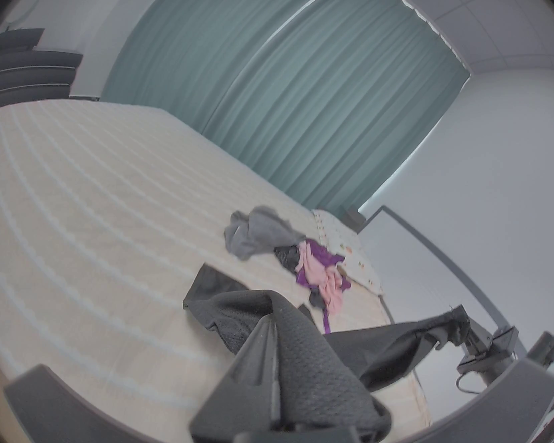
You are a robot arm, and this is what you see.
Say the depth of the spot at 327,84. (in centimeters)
Roughly 124.2 centimeters.
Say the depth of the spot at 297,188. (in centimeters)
Roughly 167.6 centimeters.
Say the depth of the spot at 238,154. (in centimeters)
Roughly 157.6 centimeters.
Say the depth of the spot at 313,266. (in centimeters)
Roughly 55.6 centimeters.
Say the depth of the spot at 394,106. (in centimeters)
Roughly 124.7 centimeters.
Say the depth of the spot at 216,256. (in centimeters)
Roughly 41.6 centimeters.
